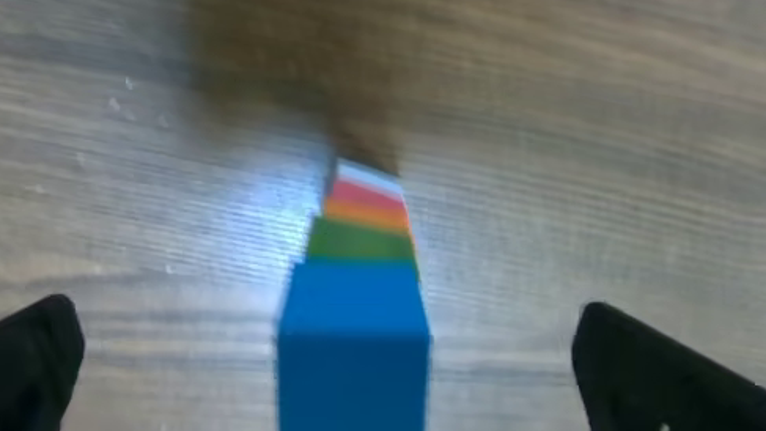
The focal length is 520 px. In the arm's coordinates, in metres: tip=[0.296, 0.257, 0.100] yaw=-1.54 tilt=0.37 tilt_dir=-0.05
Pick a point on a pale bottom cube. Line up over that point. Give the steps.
Pale bottom cube: at (371, 176)
Spot straight below the gripper: (341, 188)
Error right in the picture ≈ 0.012 m
Error up in the picture ≈ 0.002 m
Picture right, in the arm's axes = (cos(yaw), sin(yaw)) = (cos(-1.54), sin(-1.54)) = (0.031, -1.000)
Picture up, in the arm's axes = (-sin(yaw), cos(yaw)) = (1.000, 0.031)
Move = error right · picture right + error up · picture up = 0.012 · (0.031, -1.000) + 0.002 · (1.000, 0.031) = (0.002, -0.012) m
Target = tip + move = (0.296, 0.257) + (0.002, -0.012) = (0.298, 0.245) m
Length of the move = √(0.002² + (-0.012)²) = 0.012 m
Already lined up (within 0.02 m)? 0.012 < 0.02, so yes
